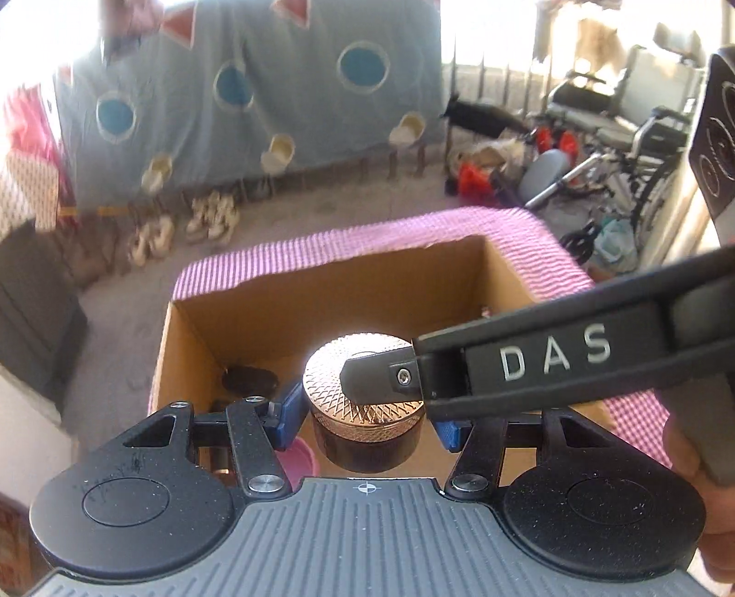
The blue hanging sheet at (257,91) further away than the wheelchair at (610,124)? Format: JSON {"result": true}
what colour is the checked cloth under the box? pink and white
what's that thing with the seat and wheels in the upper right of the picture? it looks like a wheelchair.
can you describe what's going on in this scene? a gripper is holding a dark round container with a shiny copper-coloured lid over an open cardboard box, which sits on a checked cloth. behind it there's a hanging grey-blue sheet with circles on it, some pale shoes on the ground and a wheelchair off to the right.
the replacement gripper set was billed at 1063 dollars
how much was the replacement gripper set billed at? 1063 dollars
